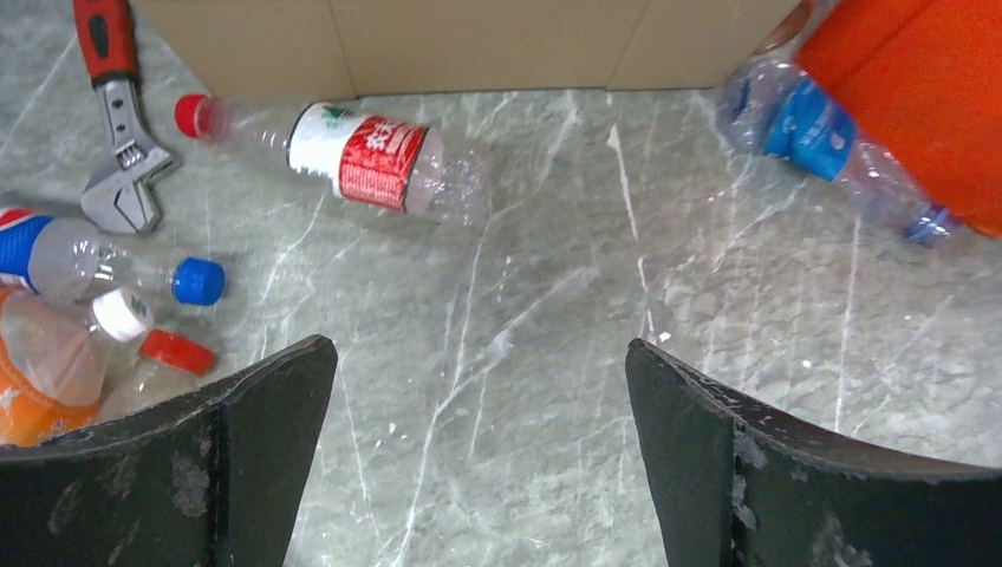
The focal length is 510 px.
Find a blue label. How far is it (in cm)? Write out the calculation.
Position in the image: (812, 136)
Edges: (780, 113), (852, 144)
Size in the image = √((852 − 780)² + (144 − 113)²) = 78 px
Actual size ≈ 5.9 cm
Depth = focal length × actual size ÷ size in the image = 510 × 5.9 ÷ 78 = 38.6 cm
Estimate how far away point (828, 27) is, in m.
0.398
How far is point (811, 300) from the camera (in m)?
0.395
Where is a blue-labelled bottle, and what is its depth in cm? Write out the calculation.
Position in the image: (781, 121)
Edges: (734, 75), (911, 240)
Size in the image = √((911 − 734)² + (240 − 75)²) = 242 px
Actual size ≈ 19.2 cm
Depth = focal length × actual size ÷ size in the image = 510 × 19.2 ÷ 242 = 40.5 cm
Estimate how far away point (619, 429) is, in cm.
35.7
